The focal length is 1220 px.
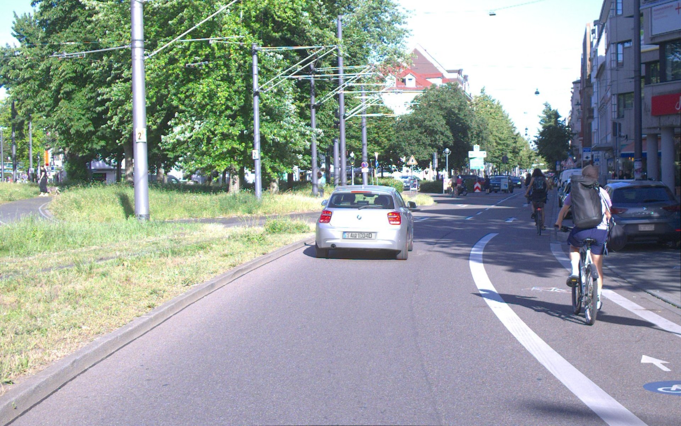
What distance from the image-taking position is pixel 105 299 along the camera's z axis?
47.2 feet

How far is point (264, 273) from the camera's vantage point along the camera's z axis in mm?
19664

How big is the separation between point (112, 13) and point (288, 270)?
4647 cm

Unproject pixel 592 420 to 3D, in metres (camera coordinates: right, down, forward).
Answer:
(1.66, 1.38, 7.95)

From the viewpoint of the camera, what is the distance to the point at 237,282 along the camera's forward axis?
17945 millimetres

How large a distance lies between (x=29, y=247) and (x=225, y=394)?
58.0ft

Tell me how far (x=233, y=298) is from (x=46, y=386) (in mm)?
7524

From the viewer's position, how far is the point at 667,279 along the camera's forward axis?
1918cm

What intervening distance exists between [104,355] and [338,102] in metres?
57.0

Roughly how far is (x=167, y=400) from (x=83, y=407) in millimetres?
616

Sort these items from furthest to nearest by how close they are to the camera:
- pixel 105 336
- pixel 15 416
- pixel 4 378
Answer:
pixel 105 336
pixel 4 378
pixel 15 416

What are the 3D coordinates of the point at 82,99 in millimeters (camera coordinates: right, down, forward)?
(-13990, -5951, 66458)

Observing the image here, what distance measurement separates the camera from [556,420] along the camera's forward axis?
8.03m

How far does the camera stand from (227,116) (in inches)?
2185

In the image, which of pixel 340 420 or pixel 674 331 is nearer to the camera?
pixel 340 420

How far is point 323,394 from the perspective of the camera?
28.7 ft

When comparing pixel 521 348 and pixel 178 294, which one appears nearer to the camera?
pixel 521 348

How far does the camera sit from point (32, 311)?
13.1m

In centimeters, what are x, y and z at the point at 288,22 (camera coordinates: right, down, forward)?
(-235, -875, 5747)

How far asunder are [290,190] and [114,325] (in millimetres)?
49901

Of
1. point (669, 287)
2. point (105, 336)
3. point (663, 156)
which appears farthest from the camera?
point (663, 156)

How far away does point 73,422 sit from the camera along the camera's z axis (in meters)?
7.68

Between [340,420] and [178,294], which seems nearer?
[340,420]
